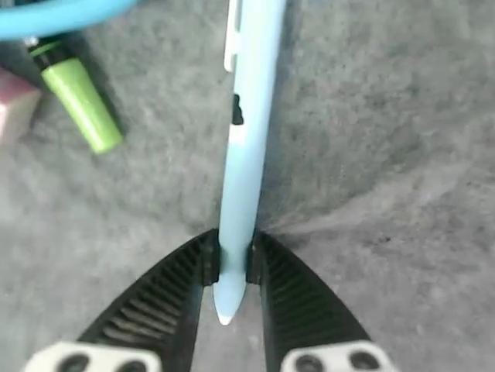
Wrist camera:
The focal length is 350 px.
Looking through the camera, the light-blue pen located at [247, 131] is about 10cm away.
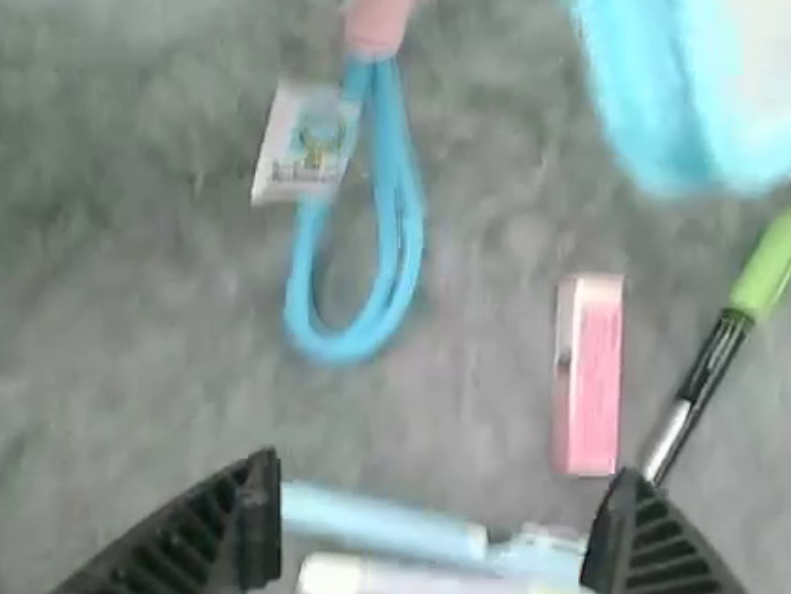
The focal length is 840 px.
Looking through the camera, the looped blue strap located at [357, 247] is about 26cm away.
